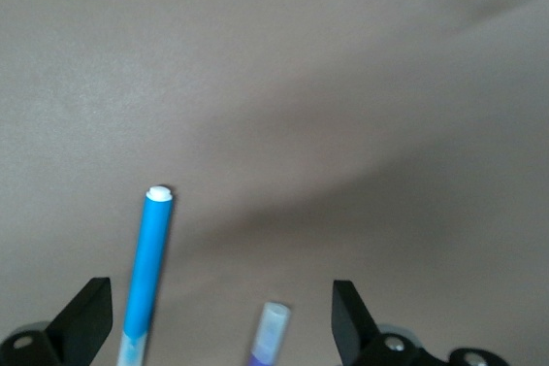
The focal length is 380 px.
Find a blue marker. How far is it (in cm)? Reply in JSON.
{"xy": [146, 278], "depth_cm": 23.6}
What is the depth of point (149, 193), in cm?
22.9
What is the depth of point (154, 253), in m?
0.234
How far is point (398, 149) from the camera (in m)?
0.231
